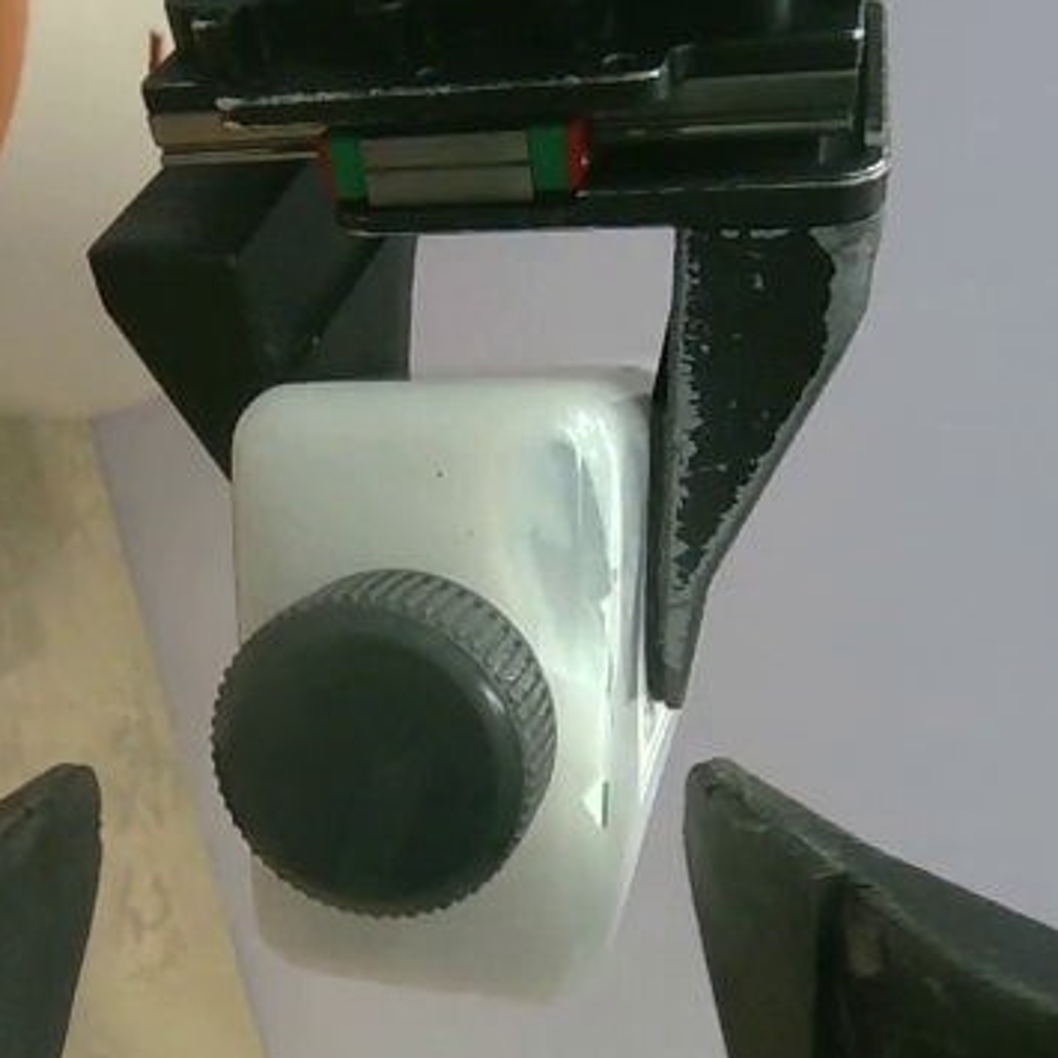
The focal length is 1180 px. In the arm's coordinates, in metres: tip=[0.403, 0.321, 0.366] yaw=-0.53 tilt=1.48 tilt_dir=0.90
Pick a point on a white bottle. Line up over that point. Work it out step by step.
White bottle: at (442, 734)
Spot straight below the gripper: (389, 783)
Gap right in the picture: about -0.021 m (measured parallel to the ground, though from here the point appears right of the landing spot)
Gap up in the picture: about -0.006 m (measured parallel to the ground, though from here the point appears above the landing spot)
Picture right, in the arm's axes = (cos(yaw), sin(yaw)) = (cos(-0.53), sin(-0.53)) = (0.863, -0.506)
Picture up, in the arm's axes = (-sin(yaw), cos(yaw)) = (0.506, 0.863)
Move = gap right * picture right + gap up * picture up = -0.021 * (0.863, -0.506) + (-0.006) * (0.506, 0.863) = (-0.021, 0.005) m
New position = tip + move = (0.403, 0.321) + (-0.021, 0.005) = (0.382, 0.326) m
Distance to move = sqrt((-0.021)^2 + 0.005^2) = 0.022 m
Lined up to begin with (within 0.02 m)? 0.022 >= 0.02, so no
